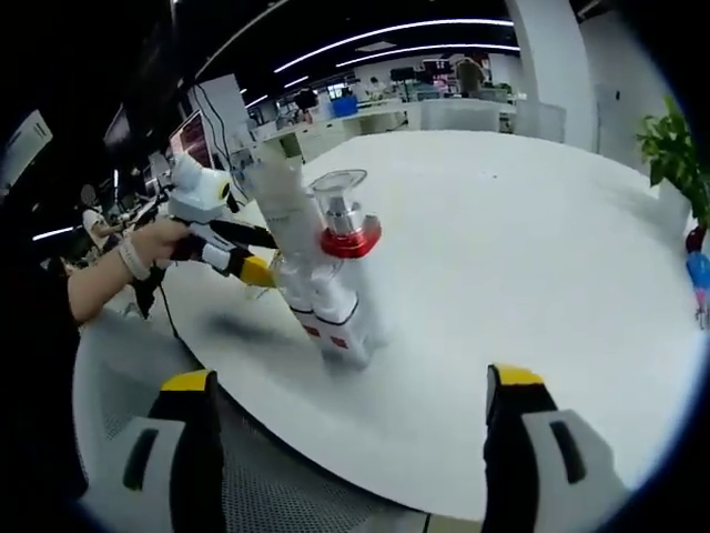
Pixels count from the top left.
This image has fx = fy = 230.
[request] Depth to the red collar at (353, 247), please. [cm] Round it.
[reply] About 15 centimetres.
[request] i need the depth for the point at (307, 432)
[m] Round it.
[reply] About 0.17 metres.
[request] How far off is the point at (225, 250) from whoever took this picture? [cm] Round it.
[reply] About 23 centimetres.
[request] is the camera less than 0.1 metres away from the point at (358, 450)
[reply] No.
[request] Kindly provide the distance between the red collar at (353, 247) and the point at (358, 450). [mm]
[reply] About 168 millimetres.
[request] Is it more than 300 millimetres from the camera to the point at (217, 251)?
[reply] No.
